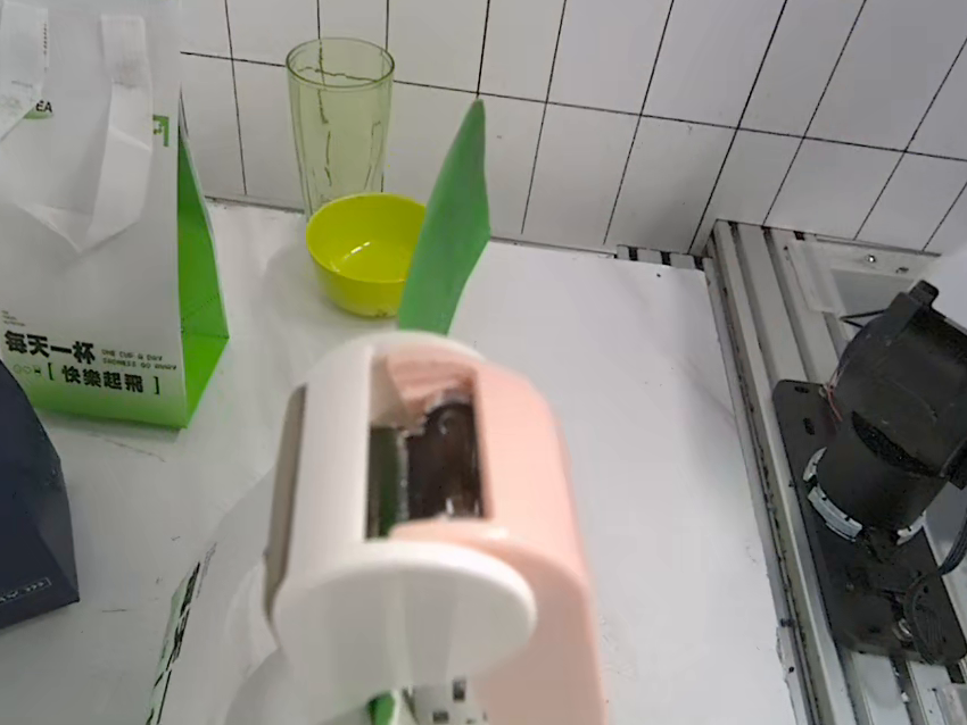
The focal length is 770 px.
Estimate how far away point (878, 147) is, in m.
0.643
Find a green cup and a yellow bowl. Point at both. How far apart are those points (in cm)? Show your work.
Green cup: at (340, 71), depth: about 60.9 cm
Yellow bowl: at (363, 231), depth: about 63.1 cm
Offset across the image: about 11.7 cm
Depth offset = 63.1 - 60.9 = 2.2 cm
Straight-line distance = sqrt(offset across the image^2 + depth offset^2) = sqrt(11.7^2 + 2.2^2) = 11.9 cm
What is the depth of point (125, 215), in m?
0.431
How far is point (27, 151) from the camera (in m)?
0.430
